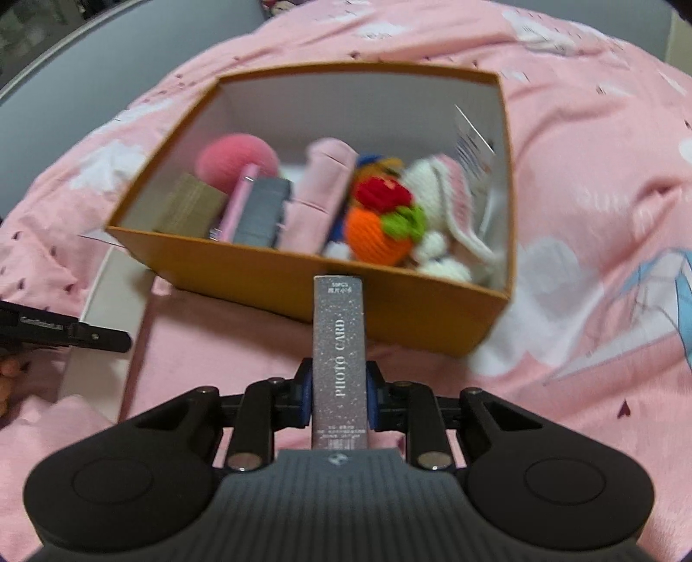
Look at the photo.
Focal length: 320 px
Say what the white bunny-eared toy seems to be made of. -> crocheted yarn
How far off is pixel (475, 164) from whoever took this picture? Tell me briefly. -> Pixel (475, 164) appears at a camera distance of 8.1 inches.
What is the distance between the camera and the grey case at (261, 209)? Answer in a sentence. -> The distance between the lens and the grey case at (261, 209) is 9.6 inches.
which is deeper the pink puff at (233, 160) or the pink blanket at (606, 181)
Answer in a sentence. -> Of the pink puff at (233, 160) and the pink blanket at (606, 181), the more remote from the camera is the pink puff.
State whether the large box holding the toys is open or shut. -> The large box is open, with its contents showing.
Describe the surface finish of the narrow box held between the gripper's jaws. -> speckled, glittery grey
I want to know how far the grey case at (261, 209) is from the pink blanket at (606, 181). Answer in a sentence. -> The straight-line distance between the grey case at (261, 209) and the pink blanket at (606, 181) is 11.5 inches.
